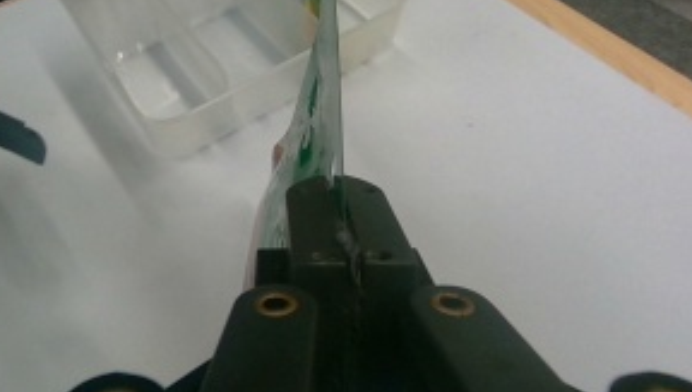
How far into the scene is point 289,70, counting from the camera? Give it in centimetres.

about 35.7 centimetres

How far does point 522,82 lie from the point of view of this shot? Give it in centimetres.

about 41.9 centimetres

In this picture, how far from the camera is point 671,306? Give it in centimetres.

about 32.4 centimetres

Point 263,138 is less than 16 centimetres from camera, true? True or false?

false

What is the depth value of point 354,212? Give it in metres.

about 0.101 metres

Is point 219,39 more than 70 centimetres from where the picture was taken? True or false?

false

